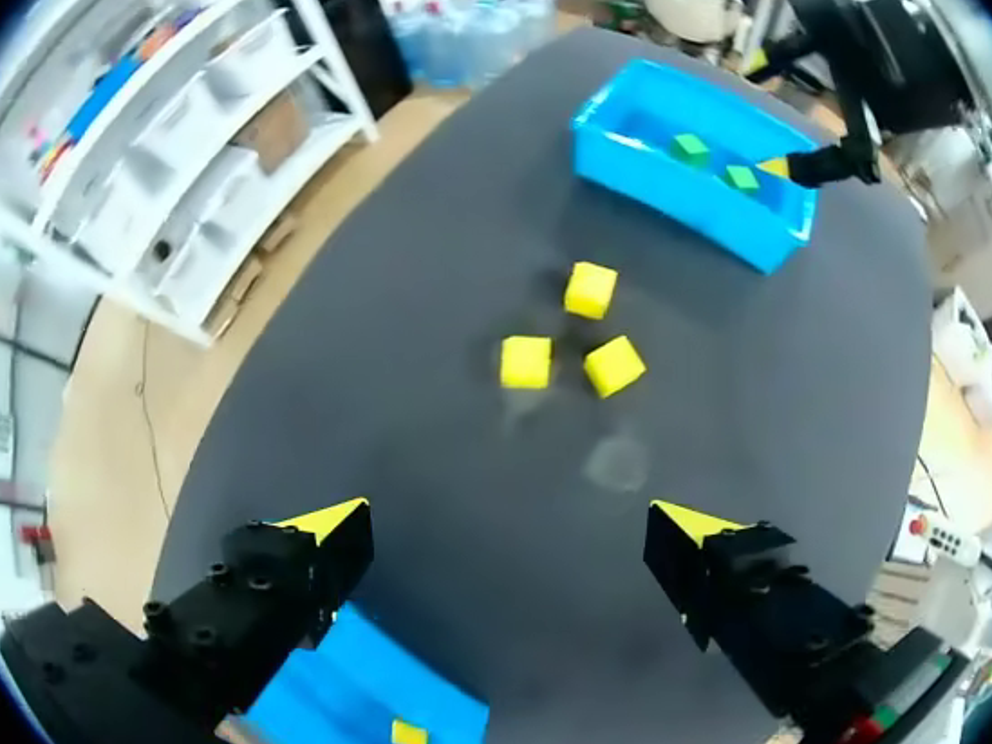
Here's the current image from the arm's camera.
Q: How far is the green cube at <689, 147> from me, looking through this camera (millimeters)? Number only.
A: 303
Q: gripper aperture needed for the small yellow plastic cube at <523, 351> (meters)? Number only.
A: 0.034
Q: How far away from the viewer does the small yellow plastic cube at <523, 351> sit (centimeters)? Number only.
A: 27.1
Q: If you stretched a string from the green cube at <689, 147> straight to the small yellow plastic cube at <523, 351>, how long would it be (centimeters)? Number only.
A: 27.2
